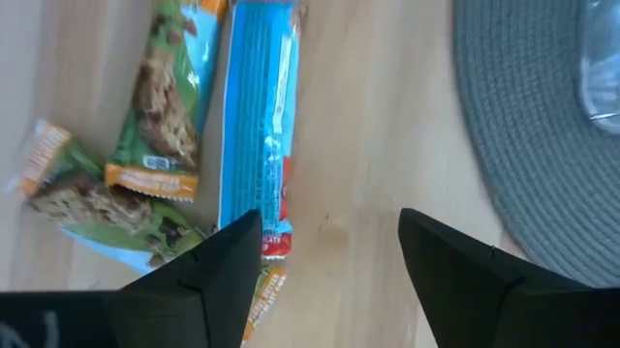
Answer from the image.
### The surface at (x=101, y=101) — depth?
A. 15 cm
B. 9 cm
A

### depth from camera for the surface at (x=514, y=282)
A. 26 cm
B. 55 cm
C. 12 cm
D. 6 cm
D

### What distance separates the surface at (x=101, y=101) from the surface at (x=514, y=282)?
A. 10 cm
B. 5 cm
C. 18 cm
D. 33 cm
C

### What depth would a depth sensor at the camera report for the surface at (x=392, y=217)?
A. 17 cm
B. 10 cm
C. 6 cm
A

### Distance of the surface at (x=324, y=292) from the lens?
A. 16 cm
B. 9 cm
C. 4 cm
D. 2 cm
A

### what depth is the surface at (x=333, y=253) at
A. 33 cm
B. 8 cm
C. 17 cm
C

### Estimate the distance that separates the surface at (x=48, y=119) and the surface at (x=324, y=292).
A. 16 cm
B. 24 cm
A

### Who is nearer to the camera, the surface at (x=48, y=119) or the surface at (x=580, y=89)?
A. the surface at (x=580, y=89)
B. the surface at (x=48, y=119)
B

